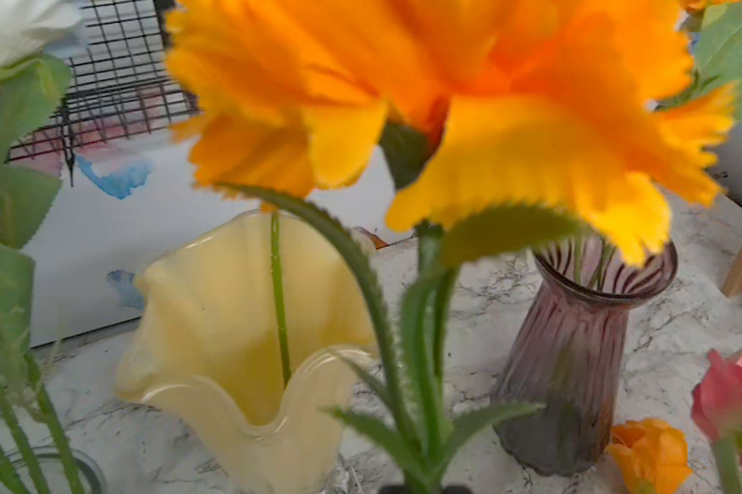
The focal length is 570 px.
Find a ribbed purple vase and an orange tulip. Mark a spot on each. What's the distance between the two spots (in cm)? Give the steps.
Ribbed purple vase: pixel (565, 355), depth: about 40.4 cm
Orange tulip: pixel (650, 447), depth: about 44.2 cm
Difference in the image plane: about 10.8 cm
Depth difference = 44.2 - 40.4 = 3.8 cm
Straight-line distance = sqrt(difference in the image plane^2 + depth difference^2) = sqrt(10.8^2 + 3.8^2) = 11.4 cm
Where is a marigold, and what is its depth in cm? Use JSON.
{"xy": [469, 17], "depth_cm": 6.6}
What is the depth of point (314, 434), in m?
0.32
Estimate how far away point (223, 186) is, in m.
0.07
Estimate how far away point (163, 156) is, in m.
0.53
